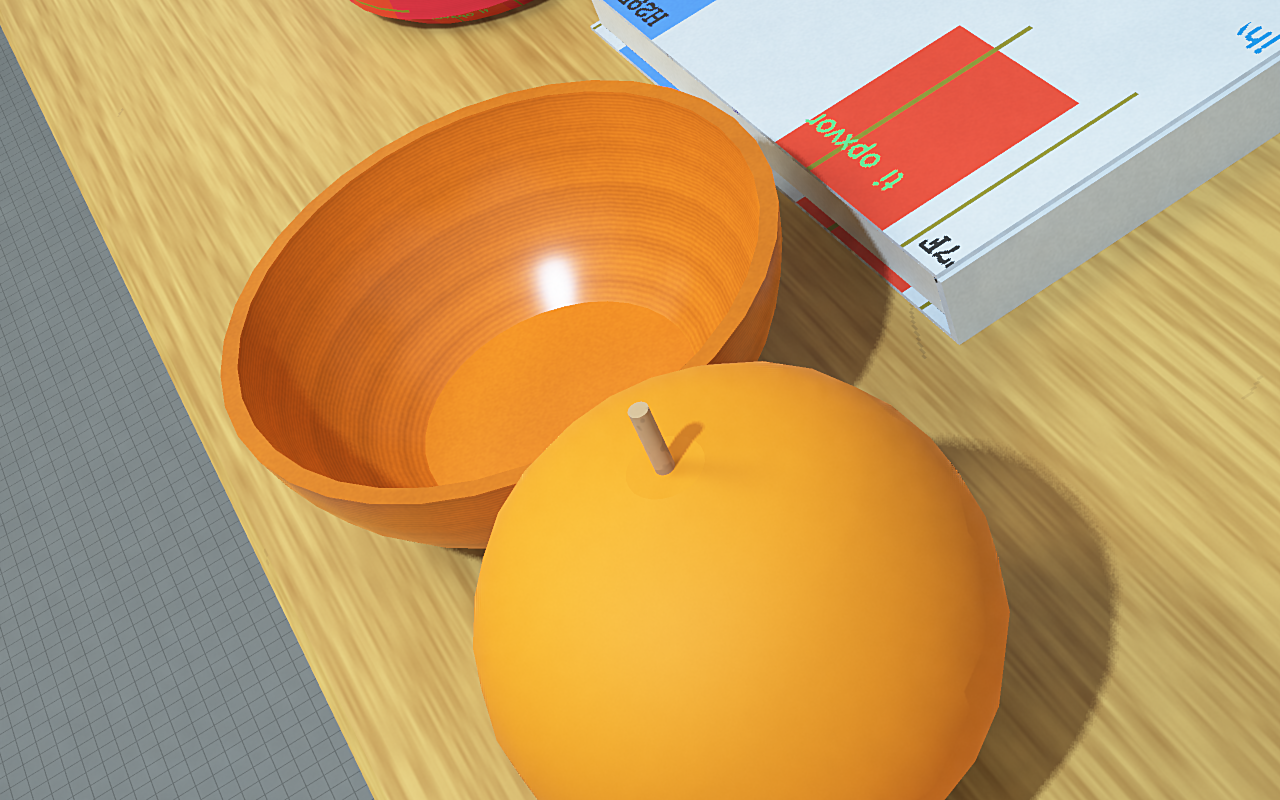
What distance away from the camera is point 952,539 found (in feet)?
0.75

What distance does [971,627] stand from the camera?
9.00 inches

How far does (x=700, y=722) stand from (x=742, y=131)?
0.12 meters

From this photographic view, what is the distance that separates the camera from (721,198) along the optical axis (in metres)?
0.32

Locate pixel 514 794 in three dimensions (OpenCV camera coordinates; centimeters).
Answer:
(-1.8, 5.7, 28.2)

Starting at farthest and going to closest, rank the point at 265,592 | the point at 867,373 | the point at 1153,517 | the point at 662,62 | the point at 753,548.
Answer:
the point at 265,592, the point at 662,62, the point at 867,373, the point at 1153,517, the point at 753,548

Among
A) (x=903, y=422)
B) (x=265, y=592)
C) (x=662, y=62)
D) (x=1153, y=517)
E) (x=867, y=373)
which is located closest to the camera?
(x=903, y=422)

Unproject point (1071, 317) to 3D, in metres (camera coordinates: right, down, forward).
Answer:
(0.069, -0.013, 0.311)

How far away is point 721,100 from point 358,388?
3.34 inches

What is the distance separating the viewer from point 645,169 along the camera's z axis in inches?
13.24

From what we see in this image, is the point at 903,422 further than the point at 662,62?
No

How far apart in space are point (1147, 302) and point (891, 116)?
0.06m

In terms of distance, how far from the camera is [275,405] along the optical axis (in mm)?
318

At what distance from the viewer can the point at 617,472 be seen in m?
0.23

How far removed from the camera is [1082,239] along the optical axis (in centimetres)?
31.5

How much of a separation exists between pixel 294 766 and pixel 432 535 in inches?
50.24

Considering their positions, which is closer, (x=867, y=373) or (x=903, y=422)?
(x=903, y=422)

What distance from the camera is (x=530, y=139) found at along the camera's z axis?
0.34m

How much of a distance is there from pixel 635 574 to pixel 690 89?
17.6 cm

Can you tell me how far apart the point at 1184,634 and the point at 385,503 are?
0.370 ft

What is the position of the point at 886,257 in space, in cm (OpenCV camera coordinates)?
(4.2, -2.4, 32.9)

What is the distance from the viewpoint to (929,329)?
319 millimetres
